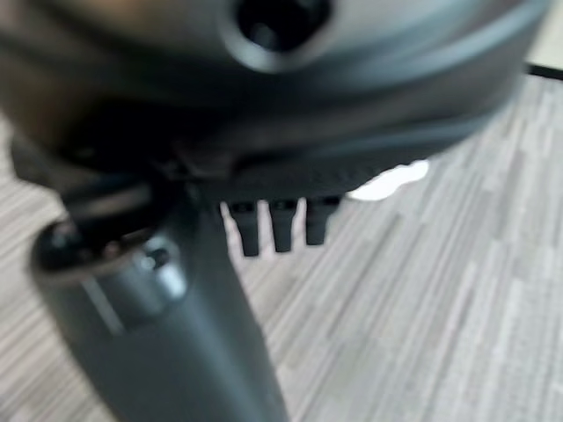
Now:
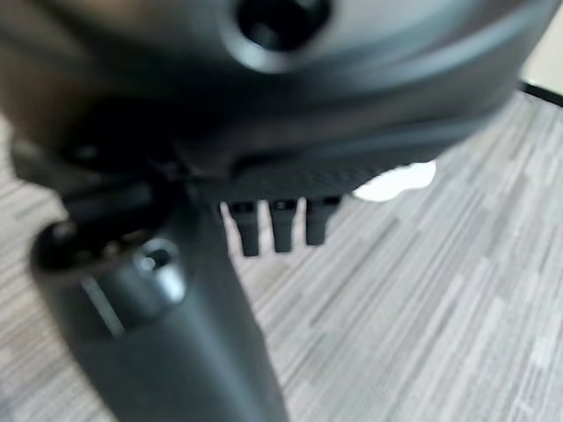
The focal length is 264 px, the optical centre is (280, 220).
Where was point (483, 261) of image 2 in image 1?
[494, 244]
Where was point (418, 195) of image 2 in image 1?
[416, 188]
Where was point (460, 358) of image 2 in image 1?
[487, 349]
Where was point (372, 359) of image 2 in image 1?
[396, 363]
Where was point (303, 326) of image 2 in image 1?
[319, 340]
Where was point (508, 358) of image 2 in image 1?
[537, 341]
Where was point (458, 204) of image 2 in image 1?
[459, 190]
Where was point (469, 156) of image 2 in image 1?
hidden
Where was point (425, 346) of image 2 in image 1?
[449, 342]
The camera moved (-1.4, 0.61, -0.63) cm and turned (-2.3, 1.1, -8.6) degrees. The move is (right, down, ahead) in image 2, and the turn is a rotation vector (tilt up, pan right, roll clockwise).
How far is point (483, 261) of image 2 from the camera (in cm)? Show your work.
In image 1: (494, 244)
Lens distortion: small
Corrected for the turn = (494, 244) rotated by (2.3, -1.1, 8.6) degrees = (480, 264)
Shift in x = 480 − 483 = -3 px, too small to triangulate
Depth by eye ≈ 74.0 cm
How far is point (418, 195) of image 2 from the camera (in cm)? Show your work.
In image 1: (416, 188)
Lens distortion: small
Corrected for the turn = (416, 188) rotated by (2.3, -1.1, 8.6) degrees = (414, 198)
Shift in x = 414 − 418 = -4 px, too small to triangulate
Depth by eye ≈ 83.0 cm
